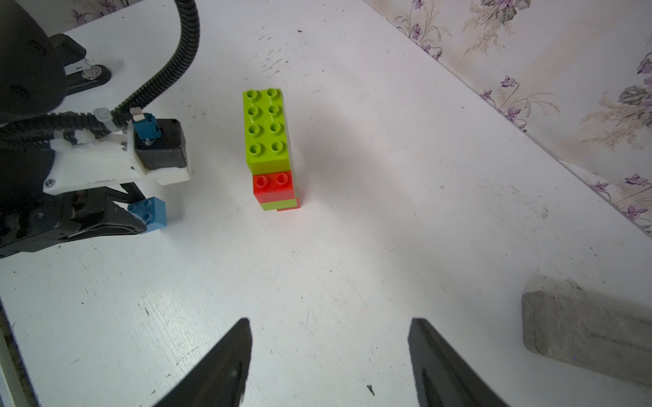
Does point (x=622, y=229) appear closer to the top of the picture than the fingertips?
Yes.
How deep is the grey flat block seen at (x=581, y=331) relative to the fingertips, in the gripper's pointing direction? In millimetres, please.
The grey flat block seen at (x=581, y=331) is 113 millimetres ahead.
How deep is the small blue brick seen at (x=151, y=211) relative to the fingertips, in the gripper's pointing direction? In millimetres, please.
The small blue brick seen at (x=151, y=211) is 179 millimetres ahead.
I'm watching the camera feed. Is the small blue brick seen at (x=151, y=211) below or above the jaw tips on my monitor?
In the image, the small blue brick seen at (x=151, y=211) is above the jaw tips.
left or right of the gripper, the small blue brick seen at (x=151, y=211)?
Left, that's it.
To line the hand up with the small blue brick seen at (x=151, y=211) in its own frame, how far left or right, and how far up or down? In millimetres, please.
To center the small blue brick seen at (x=151, y=211) on the tool axis, the gripper moves 217 millimetres to the left and 45 millimetres down.
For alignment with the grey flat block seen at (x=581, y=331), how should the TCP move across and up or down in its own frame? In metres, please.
Aligning the claw with the grey flat block seen at (x=581, y=331) in the tool frame takes 0.290 metres to the right and 0.154 metres down.
